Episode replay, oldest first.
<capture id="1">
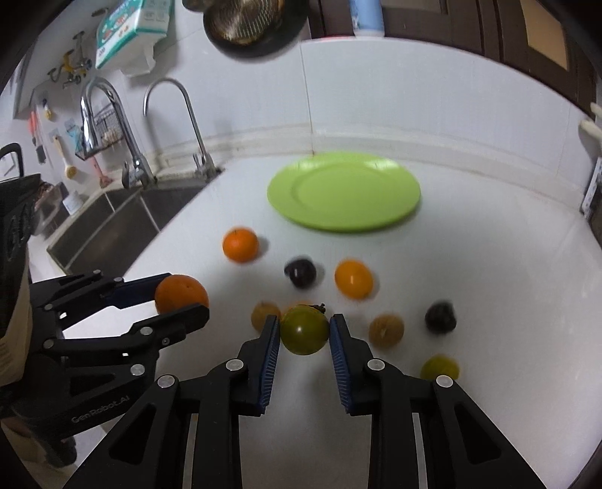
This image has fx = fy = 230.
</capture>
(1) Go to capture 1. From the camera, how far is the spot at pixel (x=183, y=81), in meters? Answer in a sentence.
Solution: Relative to the camera, the spot at pixel (x=183, y=81) sits at a depth of 0.385 metres.
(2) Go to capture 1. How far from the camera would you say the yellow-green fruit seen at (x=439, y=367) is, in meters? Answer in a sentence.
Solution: The camera is separated from the yellow-green fruit seen at (x=439, y=367) by 0.125 metres.
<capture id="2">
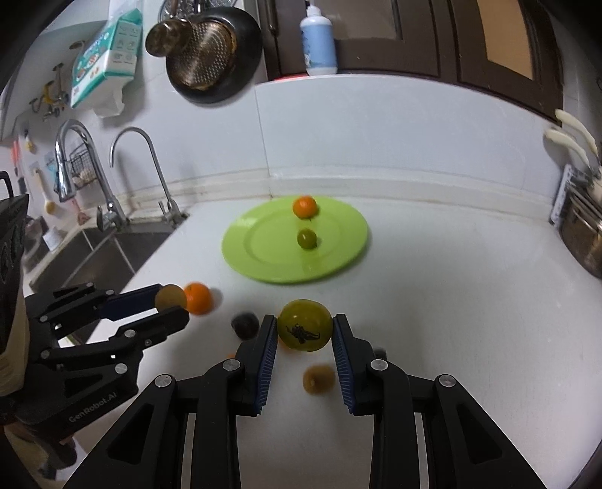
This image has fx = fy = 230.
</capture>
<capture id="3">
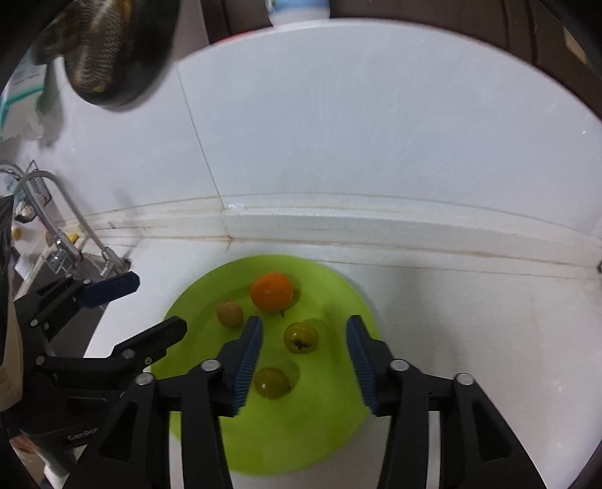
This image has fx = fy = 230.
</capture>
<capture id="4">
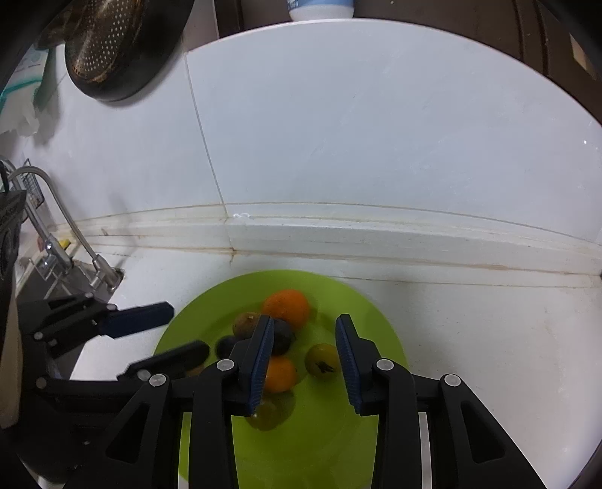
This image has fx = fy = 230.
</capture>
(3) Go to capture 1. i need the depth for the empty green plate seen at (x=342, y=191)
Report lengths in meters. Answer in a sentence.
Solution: The camera's distance to the empty green plate seen at (x=342, y=191) comes out to 0.323 metres.
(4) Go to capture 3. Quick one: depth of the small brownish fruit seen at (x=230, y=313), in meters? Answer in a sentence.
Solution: The small brownish fruit seen at (x=230, y=313) appears at a camera distance of 0.206 metres.
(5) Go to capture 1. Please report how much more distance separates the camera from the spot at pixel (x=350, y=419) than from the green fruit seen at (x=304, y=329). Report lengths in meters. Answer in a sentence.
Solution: The camera's distance to the spot at pixel (x=350, y=419) is greater than its distance to the green fruit seen at (x=304, y=329) by 0.022 metres.
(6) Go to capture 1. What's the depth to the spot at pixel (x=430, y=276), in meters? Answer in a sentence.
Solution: The distance between the lens and the spot at pixel (x=430, y=276) is 0.207 metres.
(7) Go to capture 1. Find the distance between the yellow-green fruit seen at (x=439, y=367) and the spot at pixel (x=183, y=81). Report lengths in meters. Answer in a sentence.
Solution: In the real scene, the yellow-green fruit seen at (x=439, y=367) and the spot at pixel (x=183, y=81) are separated by 0.689 metres, point to point.
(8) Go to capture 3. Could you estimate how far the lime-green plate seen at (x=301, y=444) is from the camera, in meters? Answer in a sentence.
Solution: The z-distance from the camera to the lime-green plate seen at (x=301, y=444) is 0.131 metres.
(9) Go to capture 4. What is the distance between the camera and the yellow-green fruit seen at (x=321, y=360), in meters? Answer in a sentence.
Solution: The range from the camera to the yellow-green fruit seen at (x=321, y=360) is 0.154 metres.
